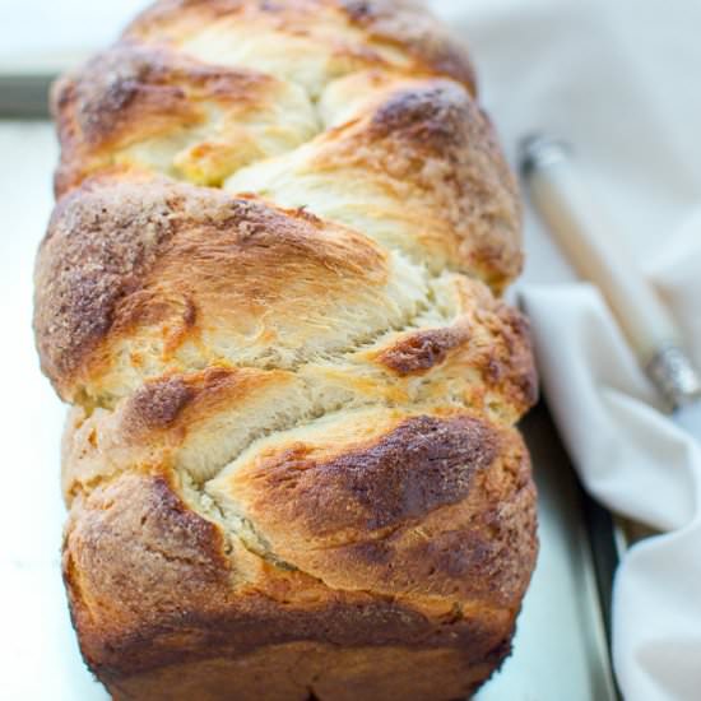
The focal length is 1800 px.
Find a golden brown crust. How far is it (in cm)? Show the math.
Pixel: (224, 594)
Endpoints: (64, 563), (507, 644)
Apparent size = √((507 - 64)² + (644 - 563)²) = 450 px
Actual size ≈ 11.5 cm
Distance from the camera = focal length × actual size / apparent size = 1800 × 11.5 / 450 = 46.0 cm
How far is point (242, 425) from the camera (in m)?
0.465
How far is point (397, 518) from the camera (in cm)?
45.7
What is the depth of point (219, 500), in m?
0.462
